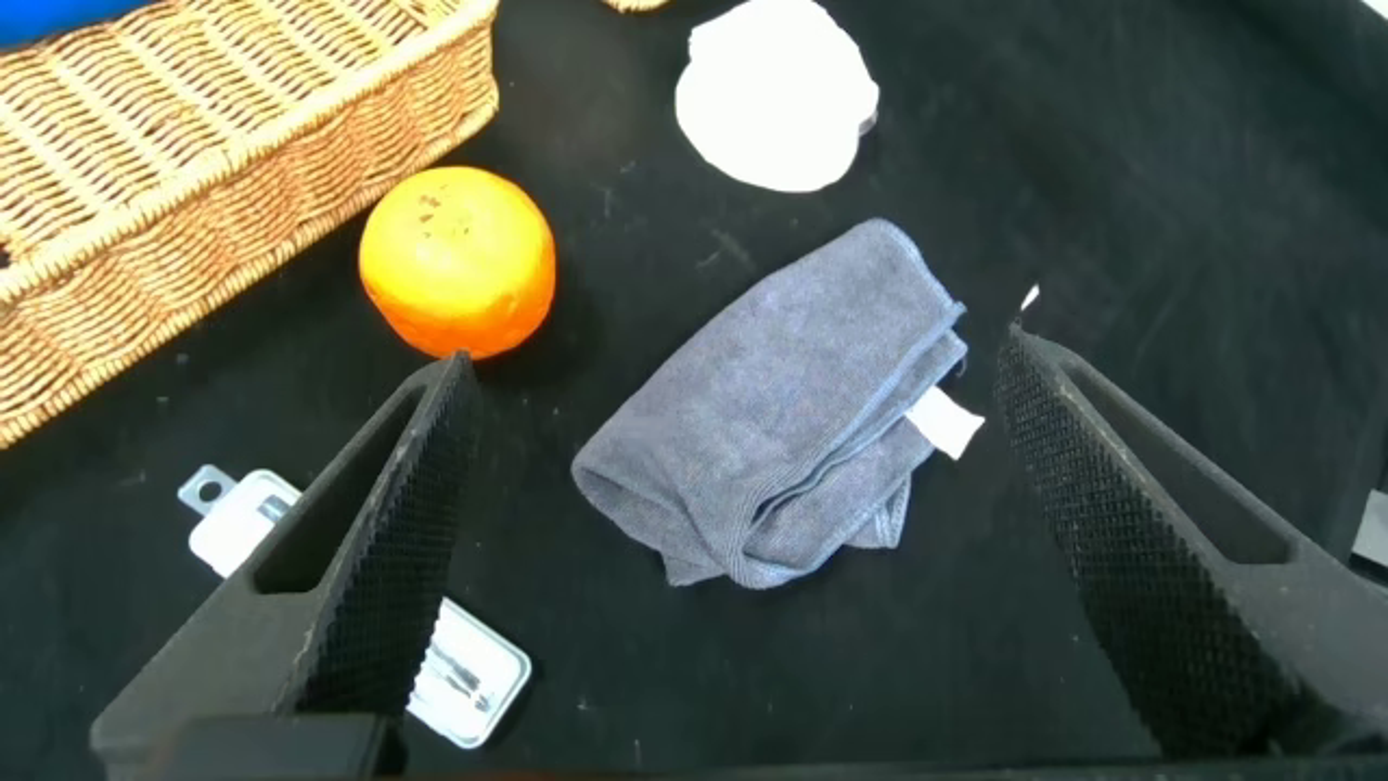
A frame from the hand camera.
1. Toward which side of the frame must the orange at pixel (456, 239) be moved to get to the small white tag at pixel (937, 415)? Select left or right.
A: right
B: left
A
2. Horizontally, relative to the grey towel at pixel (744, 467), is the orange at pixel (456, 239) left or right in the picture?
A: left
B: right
A
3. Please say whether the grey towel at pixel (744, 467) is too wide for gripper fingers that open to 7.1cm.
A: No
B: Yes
B
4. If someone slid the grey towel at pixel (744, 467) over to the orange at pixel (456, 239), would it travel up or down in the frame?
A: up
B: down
A
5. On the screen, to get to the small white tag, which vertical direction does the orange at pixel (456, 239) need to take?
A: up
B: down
B
